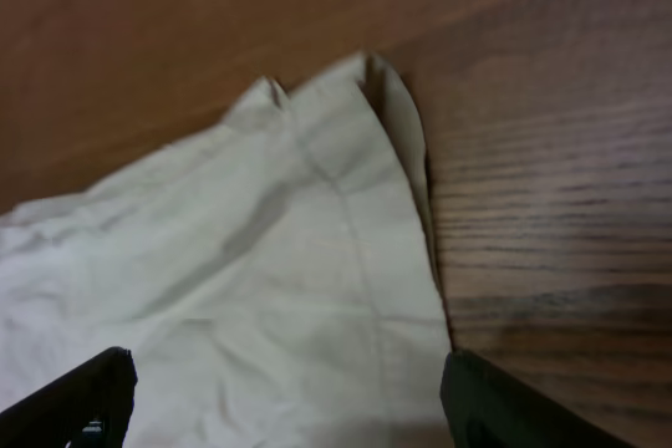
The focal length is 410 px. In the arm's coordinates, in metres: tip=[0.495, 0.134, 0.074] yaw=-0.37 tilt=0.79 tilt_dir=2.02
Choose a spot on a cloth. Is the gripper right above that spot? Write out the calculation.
Cloth: pixel (232, 261)
Where the gripper would land: (411, 322)
Offset right in the image ≈ -0.089 m
Offset up in the image ≈ 0.022 m
Image right, in the arm's axes = (cos(yaw), sin(yaw)) = (cos(-0.37), sin(-0.37)) = (0.932, -0.362)
Image up, in the arm's axes = (-sin(yaw), cos(yaw)) = (0.362, 0.932)
Move = offset right × image right + offset up × image up = -0.089 × (0.932, -0.362) + 0.022 × (0.362, 0.932) = (-0.075, 0.053) m
Goal = tip + move = (0.495, 0.134) + (-0.075, 0.053) = (0.420, 0.187) m
Length of the move = √((-0.075)² + 0.053²) = 0.092 m
Lined up (within 0.02 m)? 0.092 ≥ 0.02, so no
